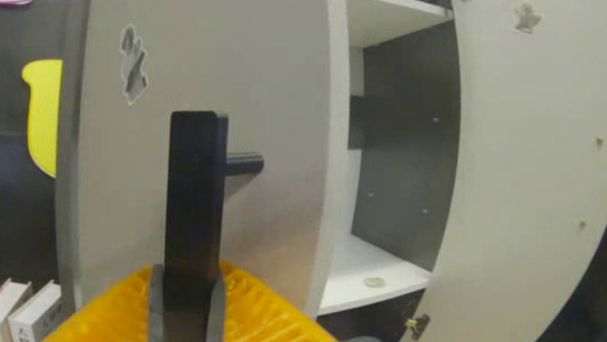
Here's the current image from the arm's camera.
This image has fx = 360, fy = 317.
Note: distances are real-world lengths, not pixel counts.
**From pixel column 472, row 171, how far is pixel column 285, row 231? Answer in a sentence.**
Going straight from pixel column 472, row 171 to pixel column 285, row 231 covers 24.5 cm.

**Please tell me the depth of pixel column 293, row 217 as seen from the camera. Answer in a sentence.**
The camera is separated from pixel column 293, row 217 by 12.2 cm.

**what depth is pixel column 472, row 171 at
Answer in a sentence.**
The distance between the camera and pixel column 472, row 171 comes out to 30.5 cm.

